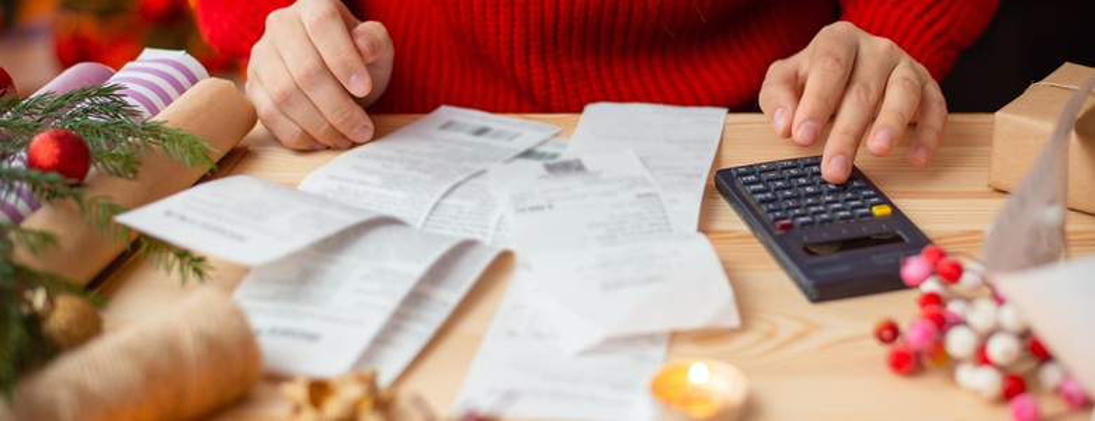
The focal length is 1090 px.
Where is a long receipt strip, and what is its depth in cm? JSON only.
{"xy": [424, 162], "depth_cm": 66.3}
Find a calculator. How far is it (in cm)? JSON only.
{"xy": [821, 226], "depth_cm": 55.3}
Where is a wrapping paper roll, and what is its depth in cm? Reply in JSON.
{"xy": [150, 183], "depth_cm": 58.2}
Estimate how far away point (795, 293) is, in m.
0.52
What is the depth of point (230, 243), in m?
0.50
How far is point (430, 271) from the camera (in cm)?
52.1
